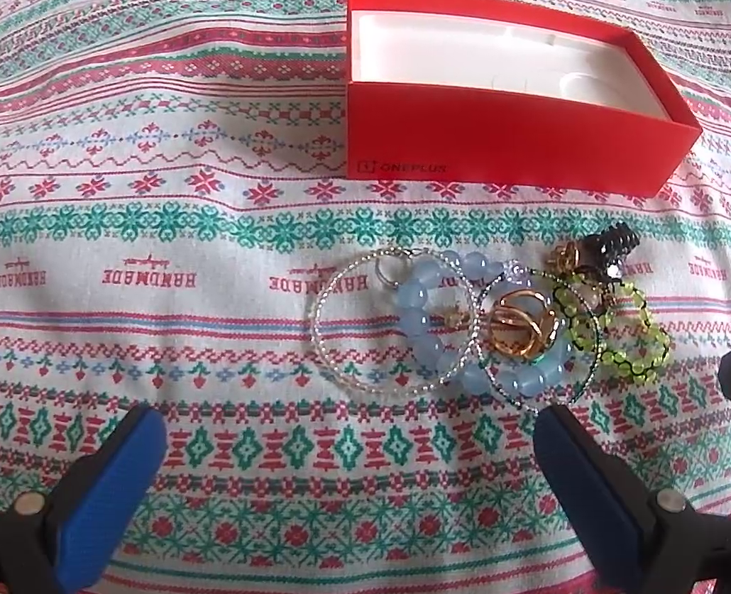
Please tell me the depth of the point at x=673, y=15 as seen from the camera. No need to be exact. 29 cm, roughly.
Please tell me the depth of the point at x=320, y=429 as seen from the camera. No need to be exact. 14 cm, roughly.
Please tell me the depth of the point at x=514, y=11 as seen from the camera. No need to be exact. 19 cm, roughly.
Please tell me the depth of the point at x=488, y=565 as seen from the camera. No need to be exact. 12 cm, roughly.
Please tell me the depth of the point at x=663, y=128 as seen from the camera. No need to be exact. 15 cm, roughly.
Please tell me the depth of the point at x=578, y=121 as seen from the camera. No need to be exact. 15 cm, roughly.
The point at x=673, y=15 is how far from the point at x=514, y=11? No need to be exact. Somewhere around 28 cm.
